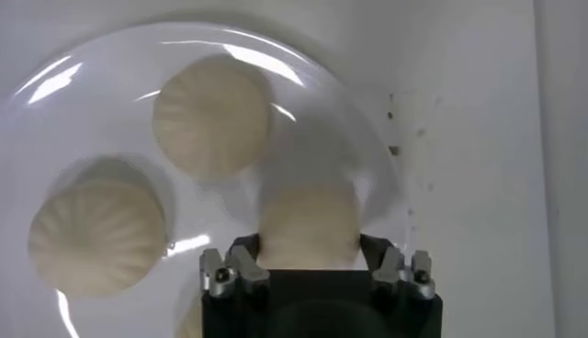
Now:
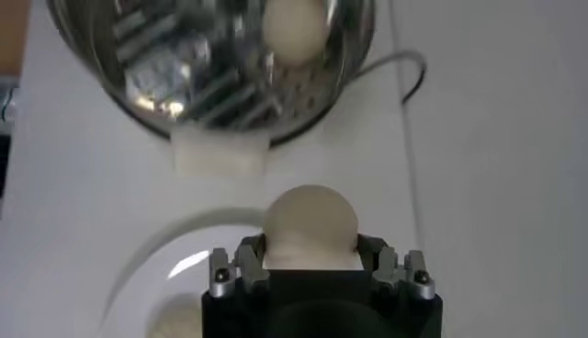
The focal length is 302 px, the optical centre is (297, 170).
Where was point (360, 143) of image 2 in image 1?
out of view
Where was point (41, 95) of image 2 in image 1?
out of view
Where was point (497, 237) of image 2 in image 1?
out of view
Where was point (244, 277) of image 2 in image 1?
on the gripper
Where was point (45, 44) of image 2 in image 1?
out of view
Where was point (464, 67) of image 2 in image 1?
out of view
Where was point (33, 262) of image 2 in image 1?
out of view
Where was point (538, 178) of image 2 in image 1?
out of view
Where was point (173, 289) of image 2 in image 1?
[84, 103]
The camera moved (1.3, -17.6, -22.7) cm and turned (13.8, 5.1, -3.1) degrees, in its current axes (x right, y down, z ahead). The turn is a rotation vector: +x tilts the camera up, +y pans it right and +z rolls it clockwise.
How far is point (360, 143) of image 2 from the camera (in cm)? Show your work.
In image 1: out of view, so can't triangulate
Depth: about 54.6 cm
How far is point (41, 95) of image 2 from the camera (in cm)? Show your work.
In image 1: out of view, so can't triangulate
Depth: about 45.5 cm
